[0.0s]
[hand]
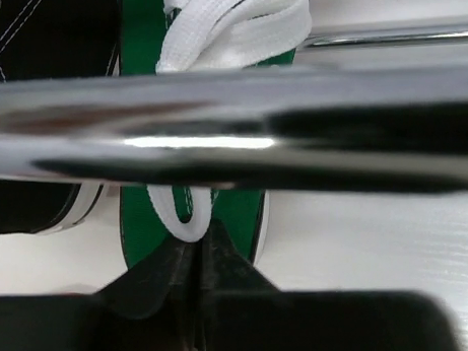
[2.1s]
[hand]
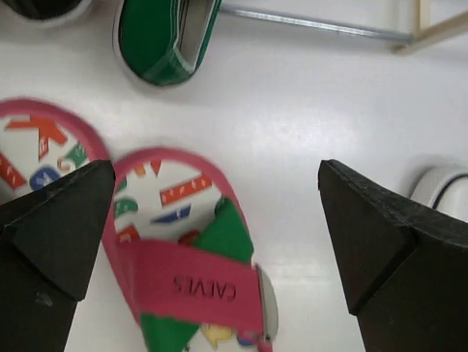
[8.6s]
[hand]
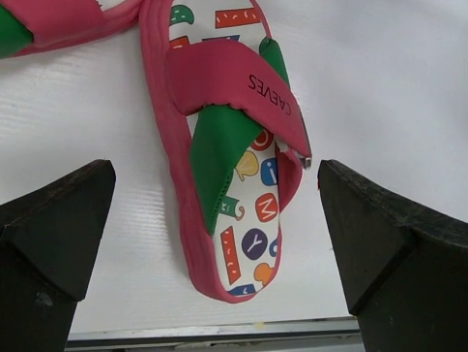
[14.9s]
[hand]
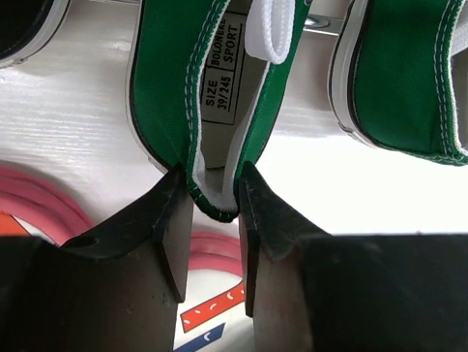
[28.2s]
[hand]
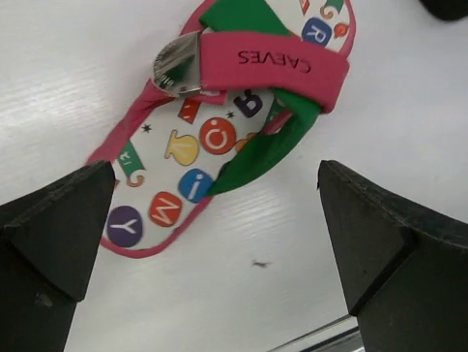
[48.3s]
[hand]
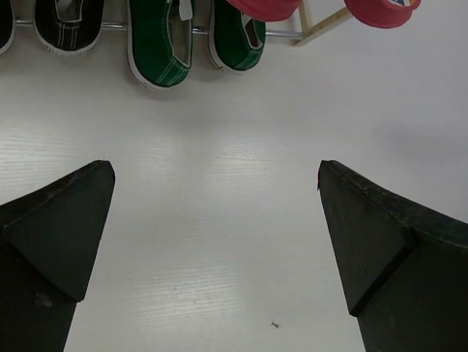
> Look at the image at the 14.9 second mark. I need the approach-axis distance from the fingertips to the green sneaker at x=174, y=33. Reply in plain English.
The forward offset of the green sneaker at x=174, y=33 from the gripper's fingertips along the gripper's axis is 29 millimeters.
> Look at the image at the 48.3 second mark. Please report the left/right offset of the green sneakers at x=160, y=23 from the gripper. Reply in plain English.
The lateral move that lines the hand up with the green sneakers at x=160, y=23 is 66 millimeters left.
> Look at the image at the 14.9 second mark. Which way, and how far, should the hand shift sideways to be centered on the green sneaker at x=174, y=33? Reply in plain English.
The arm's lateral step to align the jaws with the green sneaker at x=174, y=33 is 14 millimeters left.
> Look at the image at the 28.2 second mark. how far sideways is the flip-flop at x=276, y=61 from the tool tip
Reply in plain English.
In the left-right direction, the flip-flop at x=276, y=61 is displaced from the claw by 33 millimeters right.
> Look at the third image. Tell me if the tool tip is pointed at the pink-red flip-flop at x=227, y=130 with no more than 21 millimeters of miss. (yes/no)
No
